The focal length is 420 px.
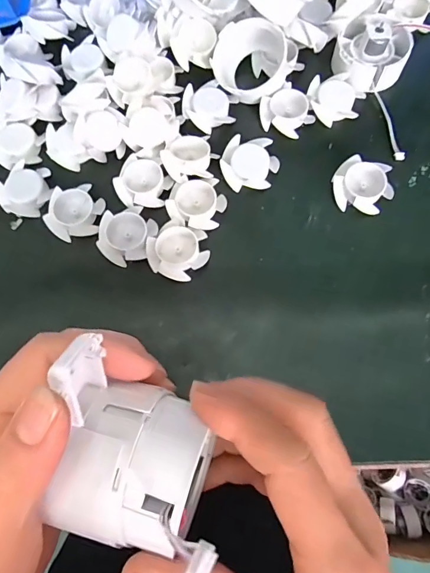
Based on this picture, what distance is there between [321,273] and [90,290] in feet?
0.514

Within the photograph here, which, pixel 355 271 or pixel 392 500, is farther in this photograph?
pixel 392 500

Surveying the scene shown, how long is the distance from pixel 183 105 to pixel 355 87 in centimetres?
13.1

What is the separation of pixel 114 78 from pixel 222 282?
0.178 meters

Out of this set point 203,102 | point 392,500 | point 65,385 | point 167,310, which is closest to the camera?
point 65,385

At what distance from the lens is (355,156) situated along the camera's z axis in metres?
0.295

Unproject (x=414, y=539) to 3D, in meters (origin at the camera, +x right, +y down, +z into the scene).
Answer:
(0.340, 0.431, 0.717)

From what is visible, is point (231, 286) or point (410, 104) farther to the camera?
point (410, 104)

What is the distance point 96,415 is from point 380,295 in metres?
0.199

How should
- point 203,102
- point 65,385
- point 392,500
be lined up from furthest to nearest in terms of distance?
1. point 392,500
2. point 203,102
3. point 65,385

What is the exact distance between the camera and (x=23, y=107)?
314mm

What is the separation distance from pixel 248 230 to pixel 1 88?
219 mm

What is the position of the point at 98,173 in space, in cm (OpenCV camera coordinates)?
(-8.8, -8.5, 31.8)

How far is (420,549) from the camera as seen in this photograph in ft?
2.264

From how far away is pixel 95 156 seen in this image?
12.18 inches

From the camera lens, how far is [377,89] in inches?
12.86

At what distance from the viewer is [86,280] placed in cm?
29.0

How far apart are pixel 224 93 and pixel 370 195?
0.133m

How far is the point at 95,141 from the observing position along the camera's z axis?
11.89 inches

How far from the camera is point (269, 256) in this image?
289 mm

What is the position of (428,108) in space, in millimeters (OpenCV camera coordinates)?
(165, -138, 324)

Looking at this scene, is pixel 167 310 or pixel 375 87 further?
pixel 375 87

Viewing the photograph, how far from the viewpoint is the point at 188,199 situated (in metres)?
0.296
